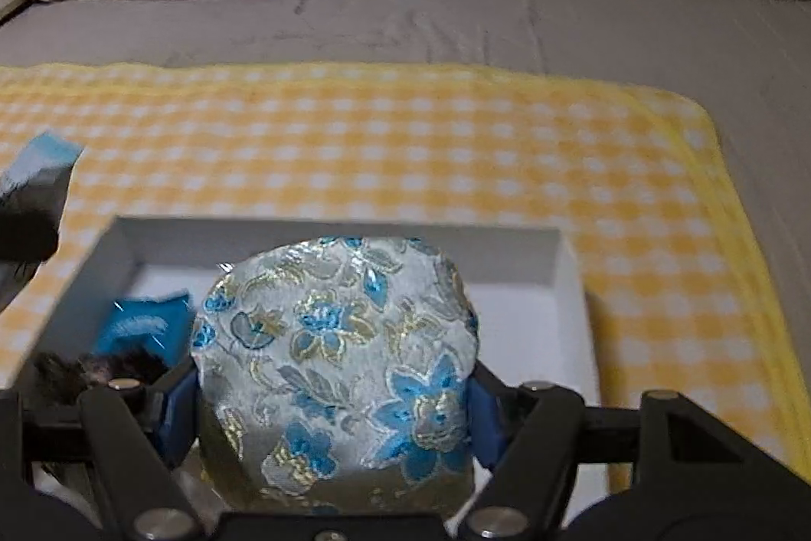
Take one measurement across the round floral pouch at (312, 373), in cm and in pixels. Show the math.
True size ≈ 5.6 cm
Opposite edges: (198, 371), (468, 377)
Size in the image = √((468 − 198)² + (377 − 371)²) = 270 px
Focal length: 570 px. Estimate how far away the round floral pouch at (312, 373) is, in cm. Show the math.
Depth = focal length × true size ÷ size in the image = 570 × 5.6 ÷ 270 = 11.8 cm
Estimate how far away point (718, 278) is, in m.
0.355
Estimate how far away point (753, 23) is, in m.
0.650
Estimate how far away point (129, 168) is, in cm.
54.3
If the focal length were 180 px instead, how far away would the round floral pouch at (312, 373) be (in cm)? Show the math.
Depth = focal length × true size ÷ size in the image = 180 × 5.6 ÷ 270 = 3.7 cm
